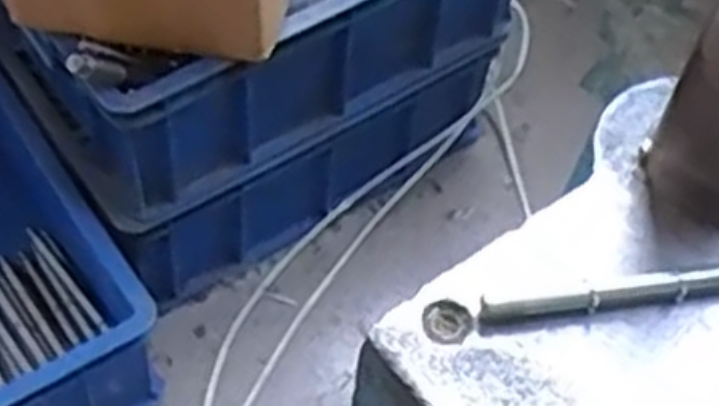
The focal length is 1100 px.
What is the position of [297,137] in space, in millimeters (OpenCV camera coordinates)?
(-51, -54, 894)

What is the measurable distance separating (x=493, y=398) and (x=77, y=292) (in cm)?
56.1

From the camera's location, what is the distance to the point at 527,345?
472 millimetres

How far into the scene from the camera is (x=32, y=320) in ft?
2.98

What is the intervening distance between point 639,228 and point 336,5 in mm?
364

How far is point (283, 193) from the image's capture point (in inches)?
37.04

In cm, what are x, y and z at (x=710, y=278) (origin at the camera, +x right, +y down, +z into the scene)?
(15.3, 3.3, 48.2)

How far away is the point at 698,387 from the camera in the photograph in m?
0.47

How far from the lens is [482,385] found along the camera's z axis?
45.9cm

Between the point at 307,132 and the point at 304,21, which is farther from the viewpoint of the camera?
the point at 307,132

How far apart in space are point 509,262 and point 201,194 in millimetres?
424

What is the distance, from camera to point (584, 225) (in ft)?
1.67

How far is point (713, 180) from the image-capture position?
0.49 m

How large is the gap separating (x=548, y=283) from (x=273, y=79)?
0.38 m

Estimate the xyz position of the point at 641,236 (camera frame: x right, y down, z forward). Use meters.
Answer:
(0.130, 0.016, 0.511)

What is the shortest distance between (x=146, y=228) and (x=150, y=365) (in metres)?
0.13

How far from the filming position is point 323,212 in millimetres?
1010

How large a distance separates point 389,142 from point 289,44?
0.705ft

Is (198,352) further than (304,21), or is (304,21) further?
(198,352)

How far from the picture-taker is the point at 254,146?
870mm
